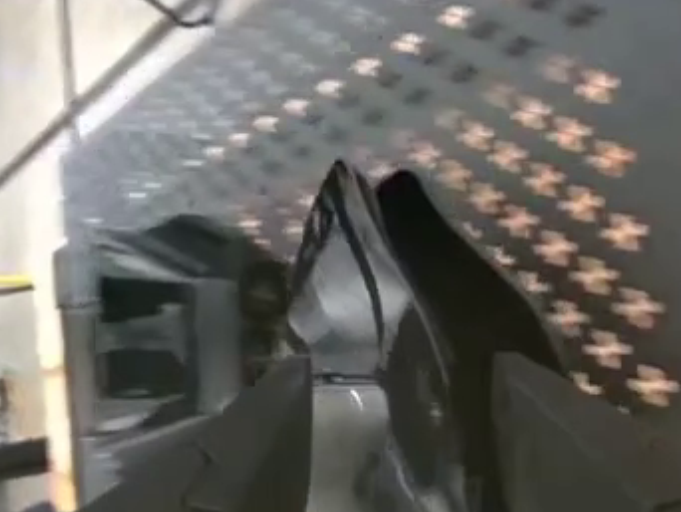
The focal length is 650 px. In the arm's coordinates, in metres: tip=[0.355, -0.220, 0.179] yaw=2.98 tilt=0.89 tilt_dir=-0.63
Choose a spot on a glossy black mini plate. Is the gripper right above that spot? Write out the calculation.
Glossy black mini plate: at (401, 335)
Going straight down, the gripper lands at: (467, 370)
Error right in the picture: about -0.014 m
Error up in the picture: about 0.006 m
Picture right, in the arm's axes = (cos(yaw), sin(yaw)) = (cos(2.98), sin(2.98)) = (-0.987, 0.161)
Picture up, in the arm's axes = (-sin(yaw), cos(yaw)) = (-0.161, -0.987)
Move = error right * picture right + error up * picture up = -0.014 * (-0.987, 0.161) + 0.006 * (-0.161, -0.987) = (0.013, -0.008) m
Target = tip + move = (0.355, -0.220) + (0.013, -0.008) = (0.368, -0.228) m
Distance to move = sqrt(0.013^2 + (-0.008)^2) = 0.015 m
Lined up (within 0.02 m)? 0.015 < 0.02, so yes
